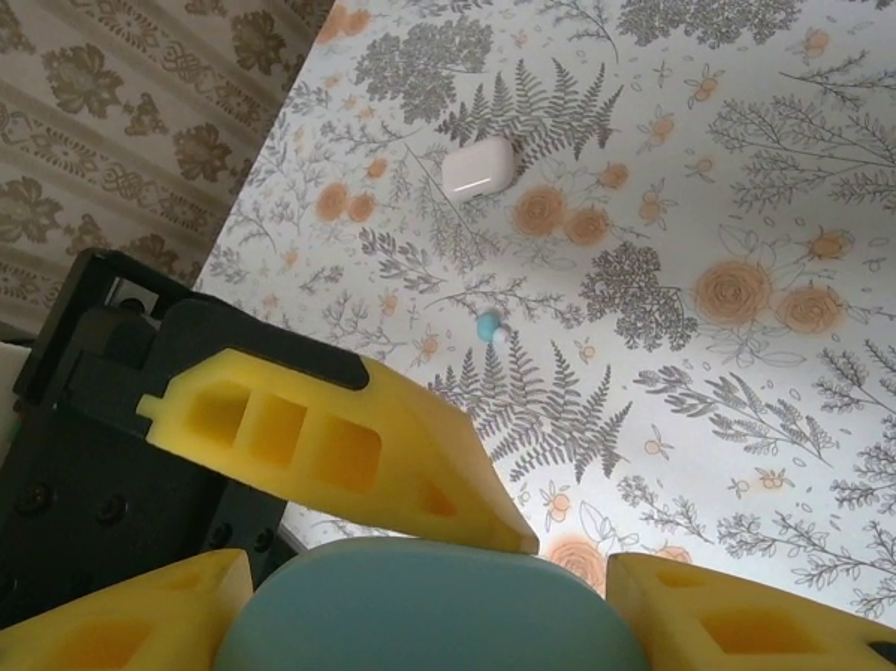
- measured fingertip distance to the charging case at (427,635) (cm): 2.0
